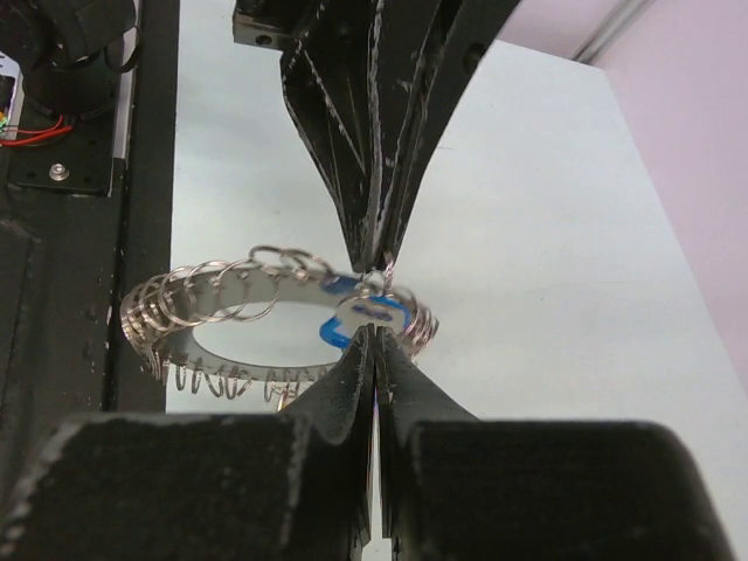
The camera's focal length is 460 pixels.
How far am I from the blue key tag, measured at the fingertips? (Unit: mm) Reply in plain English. 34 millimeters.
